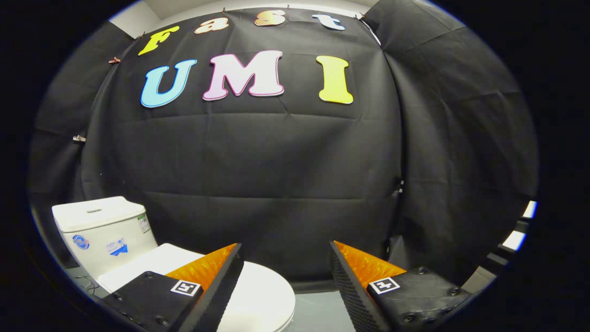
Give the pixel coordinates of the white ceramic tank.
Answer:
[99,229]

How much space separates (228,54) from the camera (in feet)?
2.157

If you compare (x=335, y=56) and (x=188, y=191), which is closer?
(x=188, y=191)

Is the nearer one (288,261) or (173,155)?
(173,155)

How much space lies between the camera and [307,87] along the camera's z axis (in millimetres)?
703

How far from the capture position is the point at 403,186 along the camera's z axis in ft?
2.430

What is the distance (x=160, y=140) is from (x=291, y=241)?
78.5cm

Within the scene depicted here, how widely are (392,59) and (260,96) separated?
78.9 cm

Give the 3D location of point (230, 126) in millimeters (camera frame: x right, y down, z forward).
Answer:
(-260, -187, 666)

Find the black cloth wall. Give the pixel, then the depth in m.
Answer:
[261,186], 0.677 m

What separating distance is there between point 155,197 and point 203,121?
1.476ft

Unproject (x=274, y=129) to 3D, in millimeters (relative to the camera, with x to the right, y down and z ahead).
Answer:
(-81, -168, 688)

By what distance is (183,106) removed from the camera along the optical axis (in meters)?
0.635

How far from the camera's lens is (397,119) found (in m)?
0.749

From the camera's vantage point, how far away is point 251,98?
2.217ft

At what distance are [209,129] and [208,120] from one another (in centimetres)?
5.0

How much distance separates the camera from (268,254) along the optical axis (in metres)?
0.677

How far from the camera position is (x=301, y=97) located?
27.61 inches

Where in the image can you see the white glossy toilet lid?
(261, 299)
